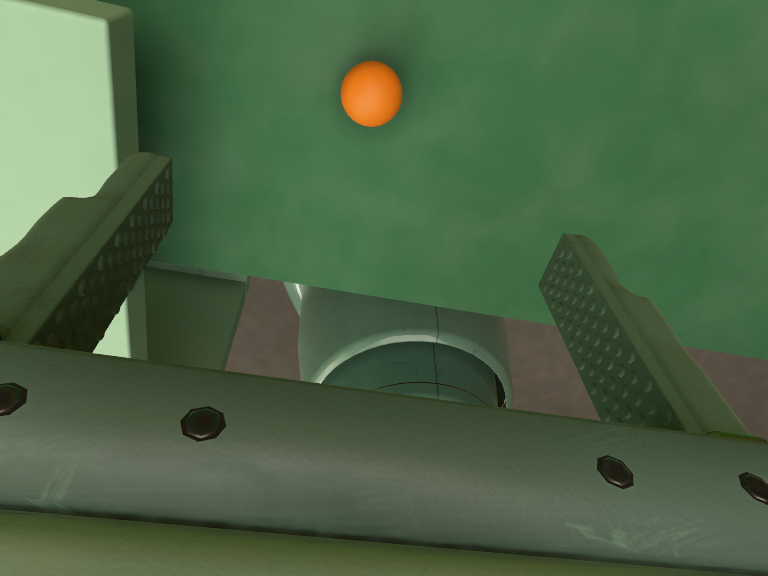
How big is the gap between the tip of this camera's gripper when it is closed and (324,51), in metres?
0.179

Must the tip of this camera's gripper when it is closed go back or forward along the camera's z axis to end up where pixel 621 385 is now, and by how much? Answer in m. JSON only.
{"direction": "back", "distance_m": 0.037}

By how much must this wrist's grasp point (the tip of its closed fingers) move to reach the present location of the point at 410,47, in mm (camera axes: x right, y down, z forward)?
(18, -115, 137)

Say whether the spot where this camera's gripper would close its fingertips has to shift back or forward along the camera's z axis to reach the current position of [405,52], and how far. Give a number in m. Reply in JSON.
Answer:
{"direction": "forward", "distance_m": 0.138}

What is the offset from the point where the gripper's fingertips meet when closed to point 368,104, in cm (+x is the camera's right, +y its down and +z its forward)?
(-0.5, -7.8, 12.2)

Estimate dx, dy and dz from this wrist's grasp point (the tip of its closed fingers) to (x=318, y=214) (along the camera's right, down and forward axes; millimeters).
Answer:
(-40, -31, 195)

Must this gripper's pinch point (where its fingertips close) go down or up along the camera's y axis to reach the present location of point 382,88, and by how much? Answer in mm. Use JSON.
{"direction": "up", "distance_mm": 86}

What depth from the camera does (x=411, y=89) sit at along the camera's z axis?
0.990ft

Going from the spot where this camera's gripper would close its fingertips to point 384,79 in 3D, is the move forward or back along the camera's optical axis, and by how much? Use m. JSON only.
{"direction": "forward", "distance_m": 0.120}

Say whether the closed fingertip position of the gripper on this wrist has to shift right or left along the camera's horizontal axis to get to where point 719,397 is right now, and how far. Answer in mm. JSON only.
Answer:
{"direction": "right", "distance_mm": 71}

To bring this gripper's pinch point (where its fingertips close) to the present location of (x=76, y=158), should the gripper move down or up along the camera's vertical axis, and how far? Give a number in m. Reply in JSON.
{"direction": "up", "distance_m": 0.041}

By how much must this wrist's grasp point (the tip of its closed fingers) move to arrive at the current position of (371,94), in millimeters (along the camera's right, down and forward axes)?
(-3, -83, 120)

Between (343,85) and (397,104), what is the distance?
0.030m

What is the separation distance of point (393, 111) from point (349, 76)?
29 mm

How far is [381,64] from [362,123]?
3.2cm

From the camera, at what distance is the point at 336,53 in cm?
28.9

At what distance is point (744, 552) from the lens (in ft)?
0.198

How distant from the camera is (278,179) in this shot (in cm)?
33.1

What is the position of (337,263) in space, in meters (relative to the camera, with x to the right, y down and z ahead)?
(-0.033, -0.017, 0.370)

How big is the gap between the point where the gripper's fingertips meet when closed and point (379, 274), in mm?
225
